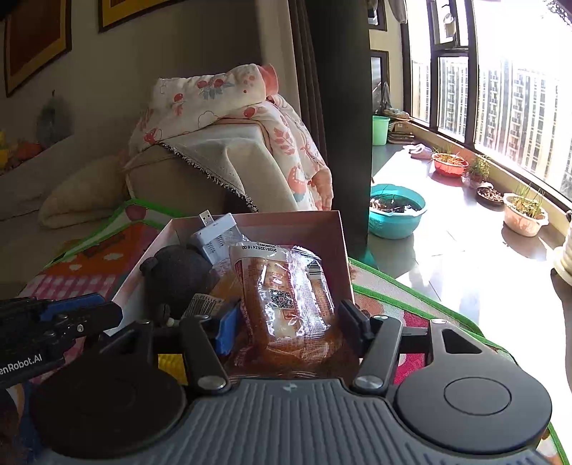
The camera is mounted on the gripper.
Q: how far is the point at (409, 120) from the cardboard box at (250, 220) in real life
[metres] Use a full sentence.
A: The cardboard box at (250, 220) and the point at (409, 120) are 3.258 meters apart.
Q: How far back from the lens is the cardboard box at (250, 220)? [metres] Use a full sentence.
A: The camera sees the cardboard box at (250, 220) at a depth of 0.286 meters.
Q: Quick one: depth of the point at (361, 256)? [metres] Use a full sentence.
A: The point at (361, 256) has a depth from the camera of 1.170 meters.
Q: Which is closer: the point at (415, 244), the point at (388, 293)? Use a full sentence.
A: Between the point at (415, 244) and the point at (388, 293), the lens is nearest to the point at (388, 293).
